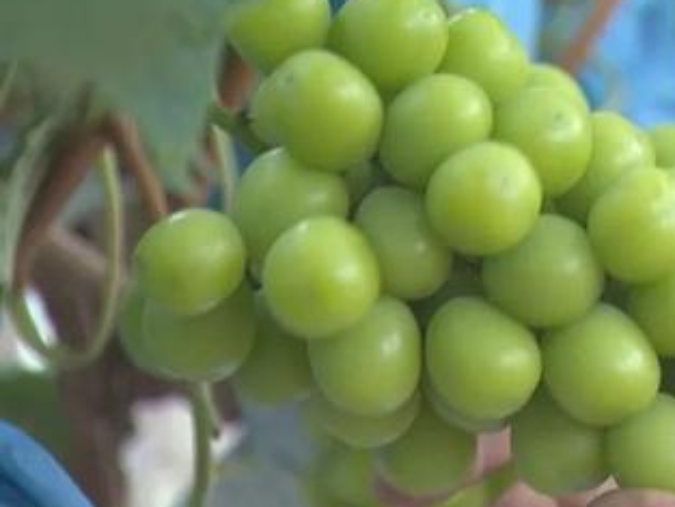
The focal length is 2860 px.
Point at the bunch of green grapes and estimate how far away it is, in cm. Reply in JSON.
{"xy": [512, 277], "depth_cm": 63.0}
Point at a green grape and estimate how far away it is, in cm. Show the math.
Pixel: (320, 111)
Opposite edges: (259, 87), (378, 136)
Apparent size = √((378 − 259)² + (136 − 87)²) = 129 px
True size ≈ 2.8 cm
Distance from the camera = focal length × true size / apparent size = 2860 × 2.8 / 129 = 62.1 cm
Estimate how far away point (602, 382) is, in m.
0.63
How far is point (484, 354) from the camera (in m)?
0.62
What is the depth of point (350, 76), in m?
0.63
